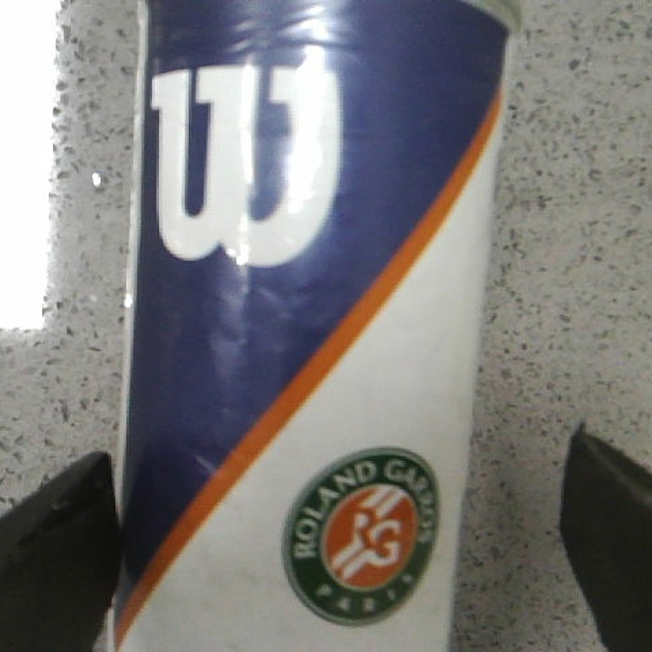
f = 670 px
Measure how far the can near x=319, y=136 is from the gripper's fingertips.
Approx. 6.0 centimeters.
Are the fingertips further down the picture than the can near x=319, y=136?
Yes.
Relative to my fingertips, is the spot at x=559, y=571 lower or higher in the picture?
Lower.
